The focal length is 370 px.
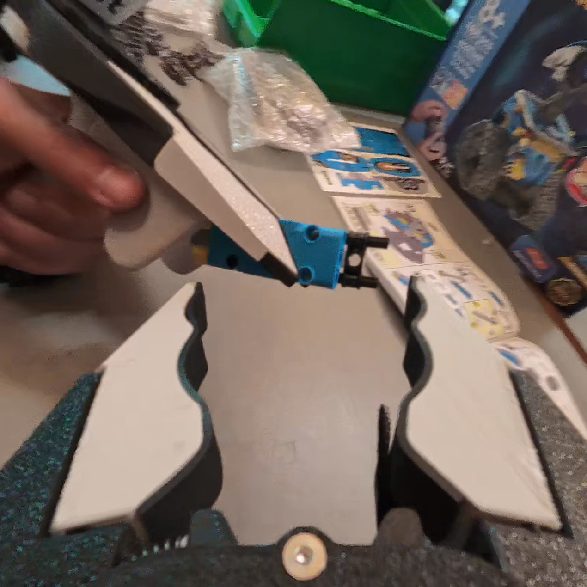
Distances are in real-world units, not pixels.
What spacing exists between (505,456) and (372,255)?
0.909 ft

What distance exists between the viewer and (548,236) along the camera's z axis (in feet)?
1.280

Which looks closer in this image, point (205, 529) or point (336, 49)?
point (205, 529)

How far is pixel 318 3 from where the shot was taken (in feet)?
1.272

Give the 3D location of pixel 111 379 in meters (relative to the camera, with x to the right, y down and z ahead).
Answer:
(-0.042, 0.021, 0.088)

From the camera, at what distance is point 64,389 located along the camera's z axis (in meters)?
0.193

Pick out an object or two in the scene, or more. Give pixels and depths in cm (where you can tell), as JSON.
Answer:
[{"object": "sticker sheet", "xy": [374, 172], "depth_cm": 43.4}, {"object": "black pin", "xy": [359, 264], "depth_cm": 14.9}, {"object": "blue brick assembly", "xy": [316, 254], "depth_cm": 14.6}, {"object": "clear plastic bag", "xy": [278, 100]}, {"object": "green bin", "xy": [345, 19], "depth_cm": 41.0}, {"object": "kit box", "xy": [585, 124], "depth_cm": 34.1}]

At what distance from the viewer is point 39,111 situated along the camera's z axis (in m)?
0.149

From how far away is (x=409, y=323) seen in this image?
126 millimetres

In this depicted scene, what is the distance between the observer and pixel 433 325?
10.2 centimetres

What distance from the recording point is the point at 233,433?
207 millimetres

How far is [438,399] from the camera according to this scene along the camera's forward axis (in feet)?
0.258

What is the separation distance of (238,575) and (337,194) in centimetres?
36.7

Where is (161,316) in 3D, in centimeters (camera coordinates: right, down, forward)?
(-3.9, 0.8, 11.1)

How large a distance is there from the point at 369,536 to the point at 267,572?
7.31 inches

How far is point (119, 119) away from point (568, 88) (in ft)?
1.310
